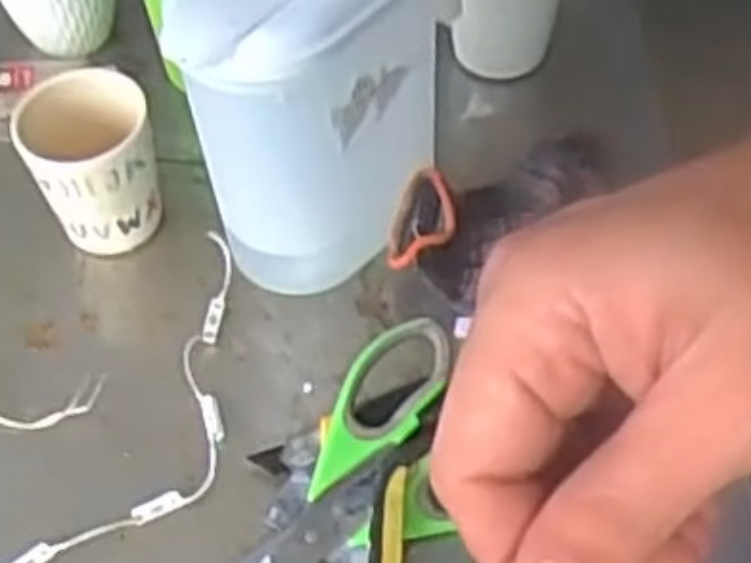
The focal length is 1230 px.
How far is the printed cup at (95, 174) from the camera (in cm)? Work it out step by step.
Opposite edges: (92, 67), (94, 256)
Real size ≈ 10.8 cm
Size in pixels = √((94 − 92)² + (256 − 67)²) = 189 px
Depth = focal length × real size ÷ size in pixels = 1230 × 10.8 ÷ 189 = 70.3 cm
